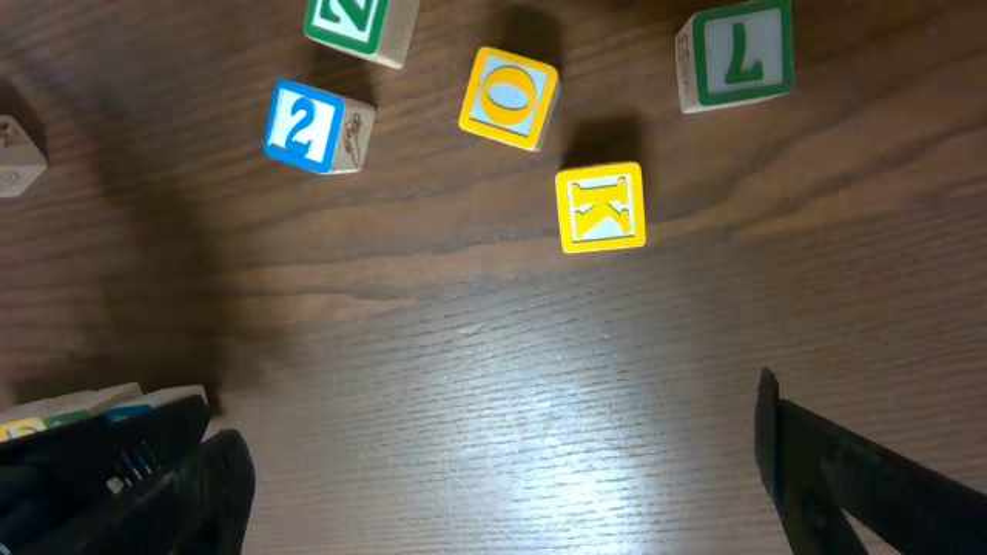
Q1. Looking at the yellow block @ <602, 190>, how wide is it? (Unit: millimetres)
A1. 30 mm.

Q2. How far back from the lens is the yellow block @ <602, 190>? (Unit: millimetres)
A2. 179 mm.

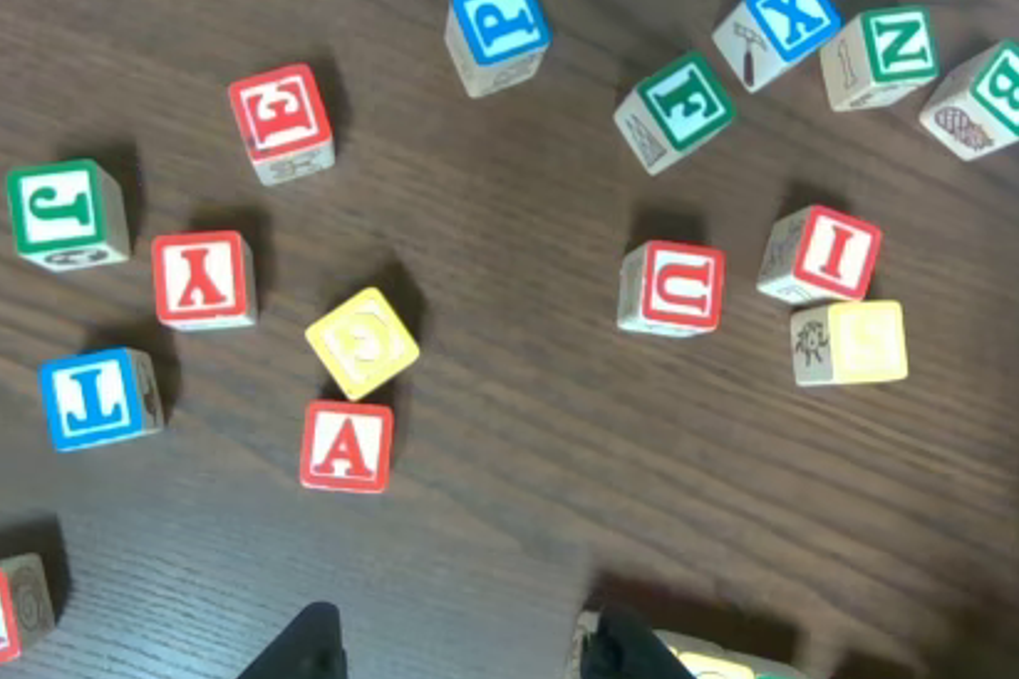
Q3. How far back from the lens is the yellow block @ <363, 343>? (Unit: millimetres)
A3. 285 mm.

